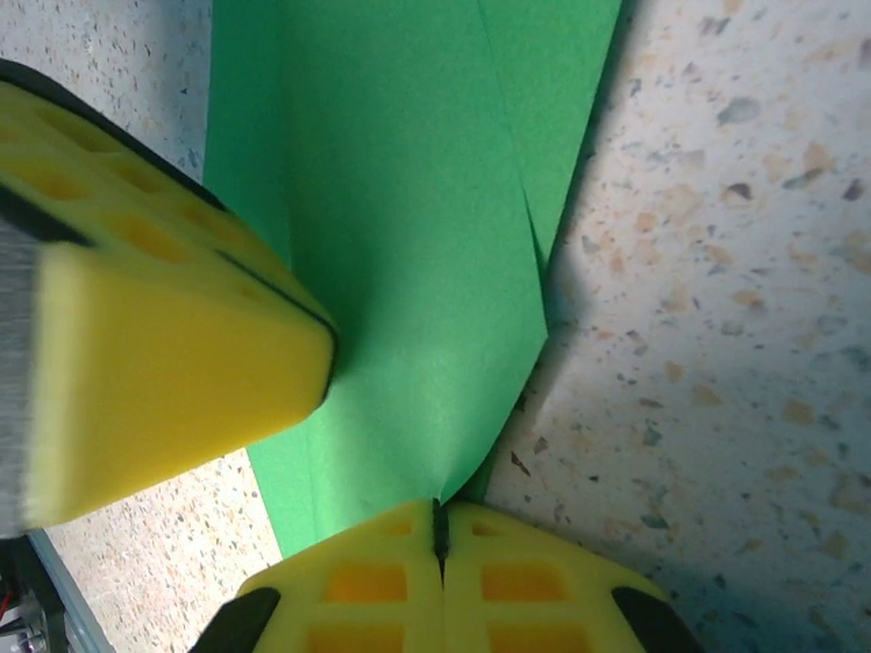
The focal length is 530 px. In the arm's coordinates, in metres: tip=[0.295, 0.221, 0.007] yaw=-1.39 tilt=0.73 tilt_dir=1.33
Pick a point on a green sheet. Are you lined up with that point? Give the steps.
Green sheet: at (395, 139)
Going straight down, the gripper lands at: (453, 524)
Error right in the picture ≈ -0.006 m
Error up in the picture ≈ 0.065 m
Picture right, in the arm's axes = (cos(yaw), sin(yaw)) = (cos(-1.39), sin(-1.39)) = (0.180, -0.984)
Picture up, in the arm's axes = (-sin(yaw), cos(yaw)) = (0.984, 0.180)
Move = error right × picture right + error up × picture up = -0.006 × (0.180, -0.984) + 0.065 × (0.984, 0.180) = (0.063, 0.018) m
New position = tip + move = (0.295, 0.221) + (0.063, 0.018) = (0.358, 0.239) m
Distance to move = √(0.063² + 0.018²) = 0.066 m
Lined up (within 0.02 m)? 0.066 ≥ 0.02, so no
